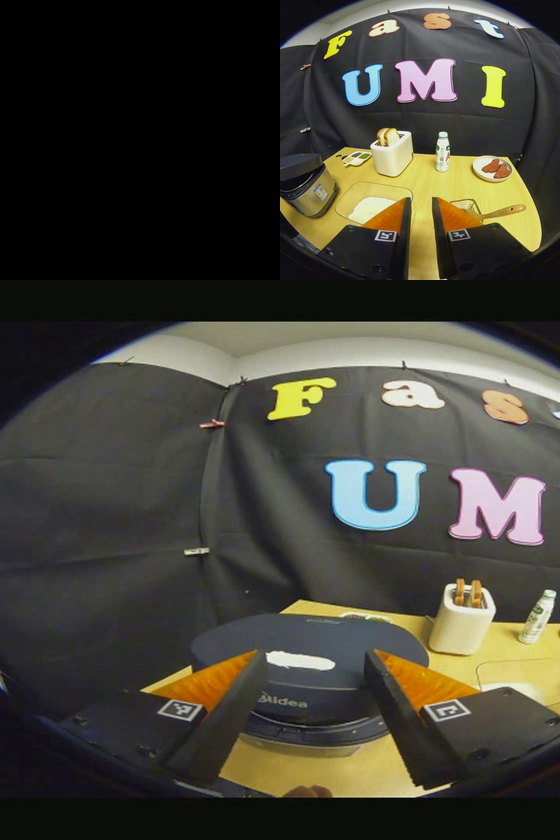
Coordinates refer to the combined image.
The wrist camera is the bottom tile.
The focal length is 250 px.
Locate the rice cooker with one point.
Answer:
[308,677]

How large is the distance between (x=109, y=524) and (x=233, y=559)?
605 mm

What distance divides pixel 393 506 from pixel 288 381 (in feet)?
2.65

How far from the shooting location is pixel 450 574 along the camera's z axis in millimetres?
734

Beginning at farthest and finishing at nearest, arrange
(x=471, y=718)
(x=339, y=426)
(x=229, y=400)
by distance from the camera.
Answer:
(x=229, y=400), (x=339, y=426), (x=471, y=718)

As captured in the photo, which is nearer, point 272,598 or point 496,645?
point 496,645

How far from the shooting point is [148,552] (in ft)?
3.10

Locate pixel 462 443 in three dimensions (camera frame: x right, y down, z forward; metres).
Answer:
(0.611, -0.473, 0.596)

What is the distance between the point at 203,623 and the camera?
1239 mm

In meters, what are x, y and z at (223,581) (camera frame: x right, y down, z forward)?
(-0.287, 0.116, 1.225)

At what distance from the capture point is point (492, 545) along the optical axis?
24.84 inches

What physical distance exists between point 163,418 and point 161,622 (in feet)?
3.37

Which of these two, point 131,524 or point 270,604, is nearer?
point 131,524

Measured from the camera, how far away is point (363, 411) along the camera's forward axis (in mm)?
745

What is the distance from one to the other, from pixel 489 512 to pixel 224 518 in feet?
3.64

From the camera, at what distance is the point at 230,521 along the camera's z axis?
1136 millimetres

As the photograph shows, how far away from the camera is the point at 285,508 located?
984 millimetres

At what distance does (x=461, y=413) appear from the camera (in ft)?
1.82
